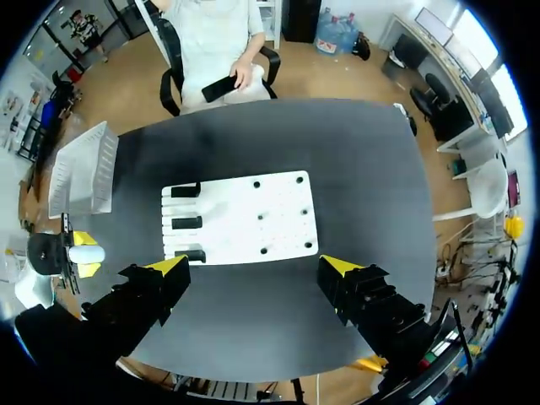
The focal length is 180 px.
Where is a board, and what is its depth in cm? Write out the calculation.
Pixel: (245, 212)
Endpoints: (233, 178), (243, 263)
Span in pixels = √((243 − 233)² + (263 − 178)²) = 86 px
Actual span ≈ 15.8 cm
Depth = focal length × actual span / span in pixels = 180 × 15.8 / 86 = 33.1 cm
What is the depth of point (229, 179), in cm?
33.5
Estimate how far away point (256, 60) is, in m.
1.362
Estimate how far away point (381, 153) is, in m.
0.348
